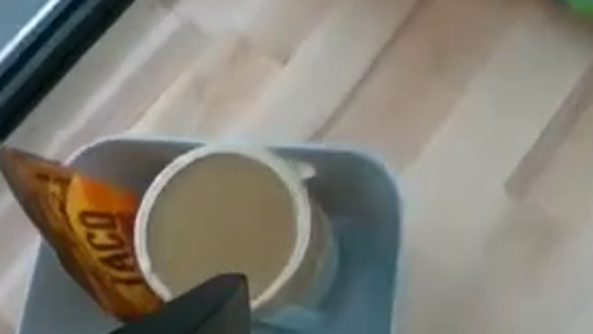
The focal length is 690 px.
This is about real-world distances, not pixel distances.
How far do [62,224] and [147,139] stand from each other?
0.047 m

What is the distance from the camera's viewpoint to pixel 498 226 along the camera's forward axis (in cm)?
32.4

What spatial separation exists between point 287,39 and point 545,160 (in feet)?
0.498

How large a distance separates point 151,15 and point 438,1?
16.0 cm

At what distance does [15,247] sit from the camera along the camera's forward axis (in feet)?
1.225

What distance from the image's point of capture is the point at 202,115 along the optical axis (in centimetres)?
37.5

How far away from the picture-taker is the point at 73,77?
0.398 metres

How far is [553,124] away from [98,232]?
21.7 centimetres

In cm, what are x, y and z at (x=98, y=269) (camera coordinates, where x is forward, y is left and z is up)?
(25.6, 6.9, -3.6)

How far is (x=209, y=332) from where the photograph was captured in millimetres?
92

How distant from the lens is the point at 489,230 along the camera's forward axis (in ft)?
1.062

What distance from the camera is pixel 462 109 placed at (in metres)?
0.346

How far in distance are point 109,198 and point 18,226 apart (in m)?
0.114

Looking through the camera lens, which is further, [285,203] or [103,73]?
[103,73]

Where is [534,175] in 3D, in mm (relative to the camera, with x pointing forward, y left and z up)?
(328, -118, -4)

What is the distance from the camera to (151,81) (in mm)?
388

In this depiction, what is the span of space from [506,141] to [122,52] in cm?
21.5

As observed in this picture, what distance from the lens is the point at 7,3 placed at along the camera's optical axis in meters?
1.556

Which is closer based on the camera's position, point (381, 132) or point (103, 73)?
point (381, 132)

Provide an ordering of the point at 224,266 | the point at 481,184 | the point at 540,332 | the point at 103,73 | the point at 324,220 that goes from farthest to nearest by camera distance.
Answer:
the point at 103,73 → the point at 481,184 → the point at 540,332 → the point at 324,220 → the point at 224,266

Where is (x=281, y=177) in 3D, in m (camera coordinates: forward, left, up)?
(0.229, 0.004, -0.004)

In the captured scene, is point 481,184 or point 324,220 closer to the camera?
point 324,220

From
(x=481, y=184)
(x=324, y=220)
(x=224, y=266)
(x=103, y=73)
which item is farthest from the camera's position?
(x=103, y=73)
